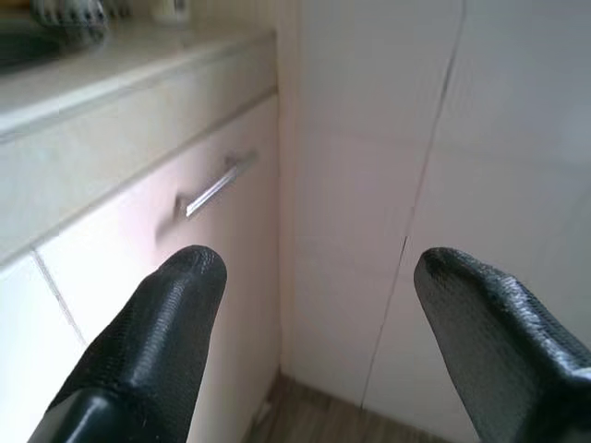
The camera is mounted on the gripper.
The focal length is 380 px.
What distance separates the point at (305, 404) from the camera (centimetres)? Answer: 91.0
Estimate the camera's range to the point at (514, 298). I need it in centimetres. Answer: 6.9
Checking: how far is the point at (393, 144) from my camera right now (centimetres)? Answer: 51.0
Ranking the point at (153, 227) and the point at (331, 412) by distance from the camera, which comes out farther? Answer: point at (331, 412)
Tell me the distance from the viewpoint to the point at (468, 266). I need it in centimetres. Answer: 8.2
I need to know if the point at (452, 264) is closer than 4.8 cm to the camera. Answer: no
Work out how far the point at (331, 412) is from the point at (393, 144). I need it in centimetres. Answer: 69.1
